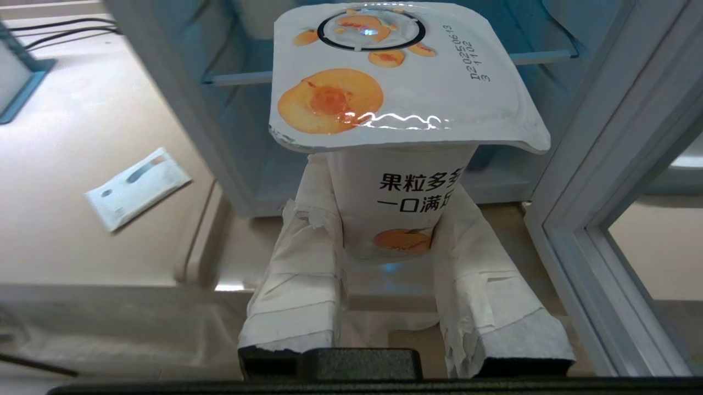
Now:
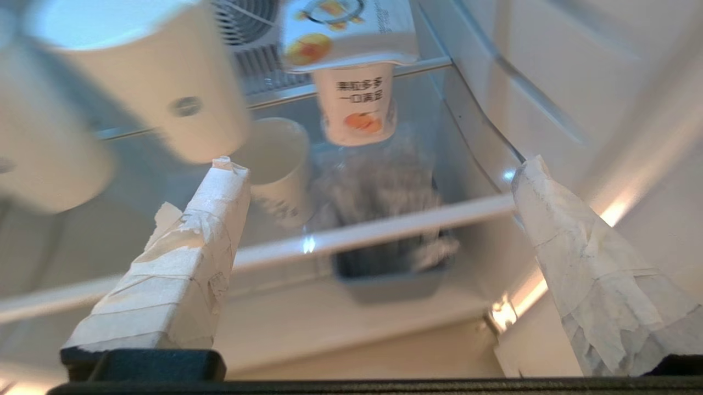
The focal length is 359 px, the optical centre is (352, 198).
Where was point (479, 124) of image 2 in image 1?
[545, 24]
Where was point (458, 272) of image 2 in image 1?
[504, 162]
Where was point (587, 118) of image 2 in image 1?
out of view
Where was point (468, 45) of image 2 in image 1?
out of view
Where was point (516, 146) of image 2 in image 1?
[571, 25]
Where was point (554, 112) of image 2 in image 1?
out of view
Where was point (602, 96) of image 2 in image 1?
out of view
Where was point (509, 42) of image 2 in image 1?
out of view
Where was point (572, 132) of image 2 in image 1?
out of view
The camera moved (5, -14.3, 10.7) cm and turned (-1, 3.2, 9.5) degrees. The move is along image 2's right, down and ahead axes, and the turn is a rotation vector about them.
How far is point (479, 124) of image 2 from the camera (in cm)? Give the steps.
In image 1: (545, 24)
Lens distortion: small
With the camera's turn undone = (545, 24) rotated by (1, -3.2, -9.5) degrees = (491, -7)
Parallax in y = -7 - 124 = -131 px
Pixels from centre = -7 - 198 = -205 px
Depth = (focal length * move down - pixels from centre * move ahead) / parallax = (359 * (-14.3) - (-205) * 10.7) / (-131) = (-5133.7 - (-2193.5)) / (-131) = -2940.2 / (-131) = 22.4 cm
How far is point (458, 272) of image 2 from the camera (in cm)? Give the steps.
In image 1: (504, 162)
Lens distortion: small
With the camera's turn undone = (504, 162) rotated by (1, -3.2, -9.5) degrees = (473, 134)
Parallax in y = 134 - 272 = -138 px
Pixels from centre = 134 - 198 = -64 px
Depth = (focal length * move down - pixels from centre * move ahead) / parallax = (359 * (-14.3) - (-64) * 10.7) / (-138) = (-5133.7 - (-684.8)) / (-138) = -4448.9 / (-138) = 32.2 cm
